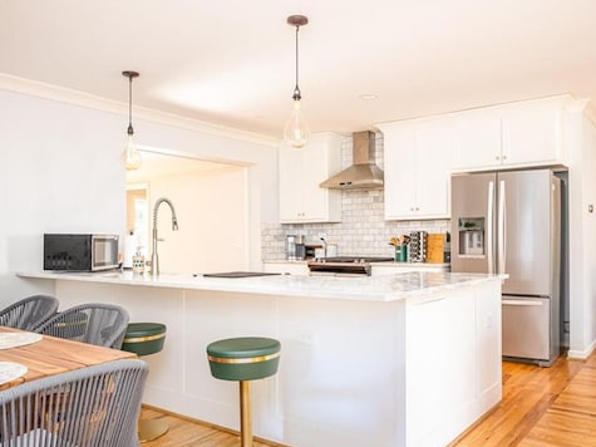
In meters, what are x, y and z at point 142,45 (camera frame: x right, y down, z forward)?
(-0.96, -1.10, 3.28)

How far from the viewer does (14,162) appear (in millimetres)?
4041

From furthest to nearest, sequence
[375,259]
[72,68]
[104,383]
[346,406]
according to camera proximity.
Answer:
[375,259], [72,68], [346,406], [104,383]

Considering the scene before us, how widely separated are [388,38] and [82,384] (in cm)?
260

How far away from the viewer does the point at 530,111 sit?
4.58 meters

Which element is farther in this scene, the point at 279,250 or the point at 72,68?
the point at 279,250

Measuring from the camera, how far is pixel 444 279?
301cm

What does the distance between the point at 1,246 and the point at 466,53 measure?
11.8ft

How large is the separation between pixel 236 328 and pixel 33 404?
186 centimetres

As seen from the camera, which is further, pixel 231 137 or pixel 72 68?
pixel 231 137

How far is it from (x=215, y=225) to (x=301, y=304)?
13.3 feet

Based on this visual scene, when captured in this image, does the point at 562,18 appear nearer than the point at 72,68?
Yes

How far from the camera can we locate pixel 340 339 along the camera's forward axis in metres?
2.60

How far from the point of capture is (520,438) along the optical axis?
2844 mm

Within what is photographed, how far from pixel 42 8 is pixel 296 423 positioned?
2.55 m

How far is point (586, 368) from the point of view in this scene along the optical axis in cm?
431

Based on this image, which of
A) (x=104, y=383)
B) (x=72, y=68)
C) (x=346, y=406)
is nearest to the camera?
(x=104, y=383)

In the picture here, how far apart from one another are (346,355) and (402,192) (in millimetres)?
3194

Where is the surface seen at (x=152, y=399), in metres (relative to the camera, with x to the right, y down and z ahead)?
(-0.97, 1.18, 3.50)

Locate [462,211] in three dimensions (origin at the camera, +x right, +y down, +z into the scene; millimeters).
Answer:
(1542, -112, 4787)

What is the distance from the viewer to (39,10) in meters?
2.78

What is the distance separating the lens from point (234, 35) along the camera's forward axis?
308cm

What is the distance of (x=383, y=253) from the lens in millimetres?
5955
